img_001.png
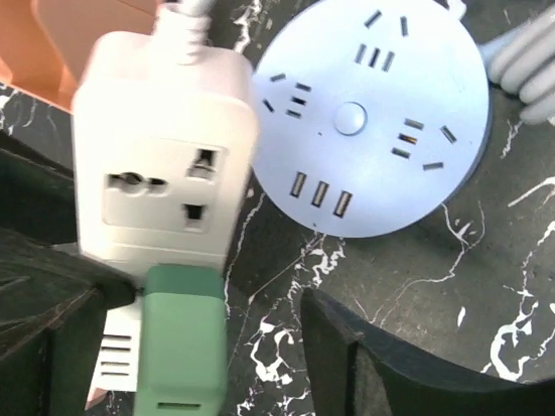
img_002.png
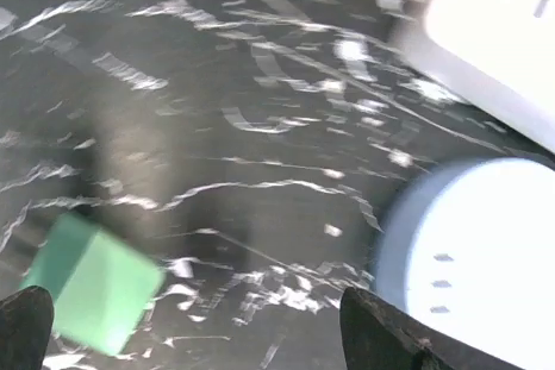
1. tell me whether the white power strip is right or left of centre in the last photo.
Right.
